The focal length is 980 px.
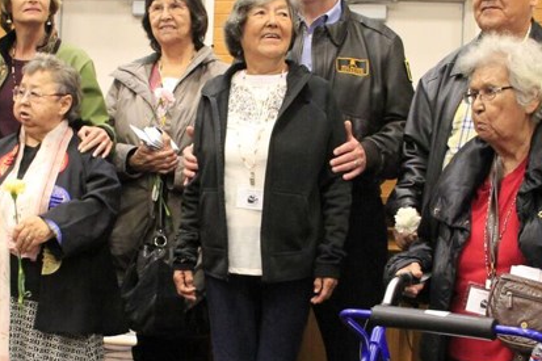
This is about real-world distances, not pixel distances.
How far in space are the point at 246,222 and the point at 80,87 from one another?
2.63 feet

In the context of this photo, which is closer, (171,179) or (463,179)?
(463,179)

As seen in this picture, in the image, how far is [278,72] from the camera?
3.24 meters

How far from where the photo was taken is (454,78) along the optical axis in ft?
10.3

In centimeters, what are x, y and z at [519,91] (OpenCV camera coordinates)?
(66, -23, 266)

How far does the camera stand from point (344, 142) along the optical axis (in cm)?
321

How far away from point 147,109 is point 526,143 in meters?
1.48

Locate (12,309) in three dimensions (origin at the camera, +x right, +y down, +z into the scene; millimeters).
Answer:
(-864, 430, 3234)

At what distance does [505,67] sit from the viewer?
267 centimetres

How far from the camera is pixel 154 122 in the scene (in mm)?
3642

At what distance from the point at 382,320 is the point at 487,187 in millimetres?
572

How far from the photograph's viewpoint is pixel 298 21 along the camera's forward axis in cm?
337

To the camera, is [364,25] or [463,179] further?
[364,25]

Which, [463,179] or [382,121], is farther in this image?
[382,121]

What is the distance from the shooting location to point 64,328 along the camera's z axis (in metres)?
3.14

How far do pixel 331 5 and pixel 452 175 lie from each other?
0.99 meters

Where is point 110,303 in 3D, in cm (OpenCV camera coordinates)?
(-54, 42, 329)

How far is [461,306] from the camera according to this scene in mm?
2732

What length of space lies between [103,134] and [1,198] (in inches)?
16.1

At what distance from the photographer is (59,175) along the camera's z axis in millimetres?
3276

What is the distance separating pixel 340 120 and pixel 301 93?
170 mm
